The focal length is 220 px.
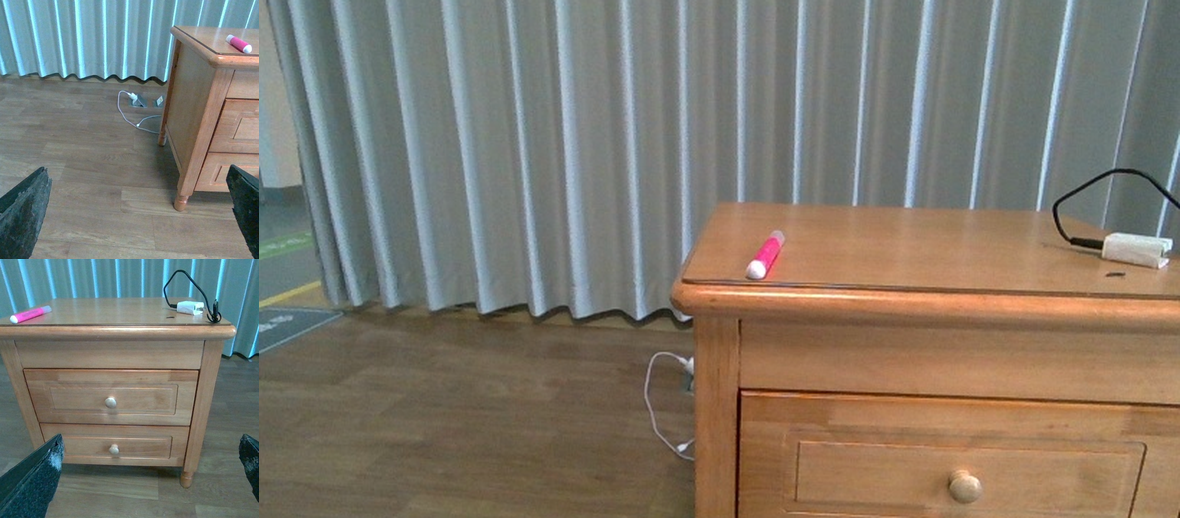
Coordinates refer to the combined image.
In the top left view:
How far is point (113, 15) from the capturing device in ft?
4.842

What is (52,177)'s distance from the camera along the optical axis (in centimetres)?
82.6

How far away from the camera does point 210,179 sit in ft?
2.060

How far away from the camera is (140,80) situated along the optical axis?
1772 mm

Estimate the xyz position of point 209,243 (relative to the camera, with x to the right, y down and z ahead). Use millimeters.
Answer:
(233, 333, 638)

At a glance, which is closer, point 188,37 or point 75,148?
point 188,37

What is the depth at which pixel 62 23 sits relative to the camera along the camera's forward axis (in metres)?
1.477

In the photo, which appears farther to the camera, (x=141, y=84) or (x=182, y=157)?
(x=141, y=84)

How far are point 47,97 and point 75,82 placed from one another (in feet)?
1.055

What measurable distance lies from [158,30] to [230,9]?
1.499 feet

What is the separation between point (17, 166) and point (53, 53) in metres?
1.058

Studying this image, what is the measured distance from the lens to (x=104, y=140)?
1.056m

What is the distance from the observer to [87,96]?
4.856 feet

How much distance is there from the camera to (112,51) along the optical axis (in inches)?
63.65

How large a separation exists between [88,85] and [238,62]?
1.354m

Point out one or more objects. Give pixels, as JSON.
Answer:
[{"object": "white cord", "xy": [124, 118]}]

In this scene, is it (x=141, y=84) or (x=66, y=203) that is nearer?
(x=66, y=203)

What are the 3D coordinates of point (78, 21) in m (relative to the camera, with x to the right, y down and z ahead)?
(-0.350, -0.739, 1.458)
